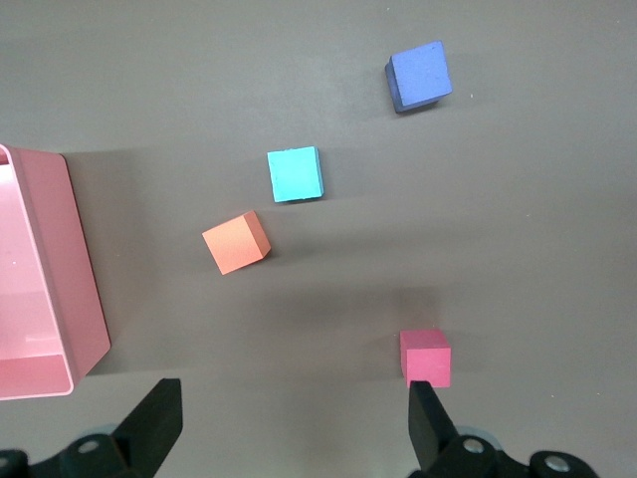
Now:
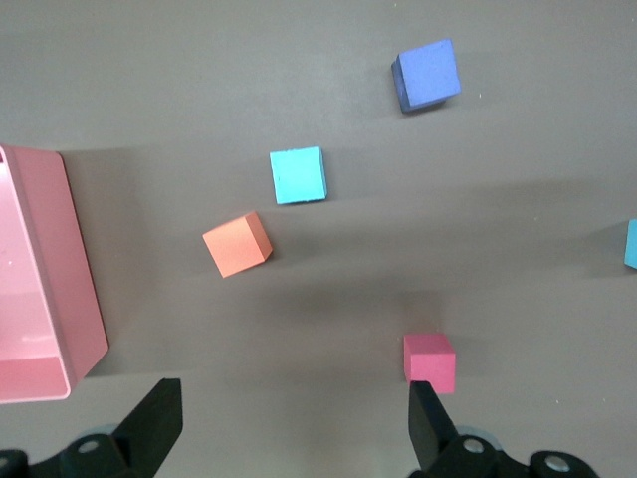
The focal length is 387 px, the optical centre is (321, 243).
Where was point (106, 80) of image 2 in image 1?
[108, 83]
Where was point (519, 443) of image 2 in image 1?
[517, 442]
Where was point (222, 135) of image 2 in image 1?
[221, 137]
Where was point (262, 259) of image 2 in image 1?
[260, 256]
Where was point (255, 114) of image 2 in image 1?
[253, 115]
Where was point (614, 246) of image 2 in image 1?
[605, 242]
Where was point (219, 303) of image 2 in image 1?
[219, 301]
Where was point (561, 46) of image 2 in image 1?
[550, 47]
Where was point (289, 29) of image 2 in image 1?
[285, 33]
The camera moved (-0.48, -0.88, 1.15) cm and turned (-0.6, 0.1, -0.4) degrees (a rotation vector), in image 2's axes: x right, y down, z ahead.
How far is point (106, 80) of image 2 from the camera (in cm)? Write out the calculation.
Same point in image 1: (108, 83)
Lens distortion: small
Corrected for the turn = (108, 83) rotated by (0.6, -0.1, 0.4) degrees = (107, 77)
Parallax in y = 77 - 80 = -3 px, too small to triangulate
Depth ≈ 49.3 cm
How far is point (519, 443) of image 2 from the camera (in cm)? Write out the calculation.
Same point in image 1: (517, 442)
Lens distortion: small
Corrected for the turn = (517, 442) rotated by (0.6, -0.1, 0.4) degrees = (514, 438)
Parallax in x = 514 - 519 = -5 px, too small to triangulate
Depth ≈ 59.5 cm
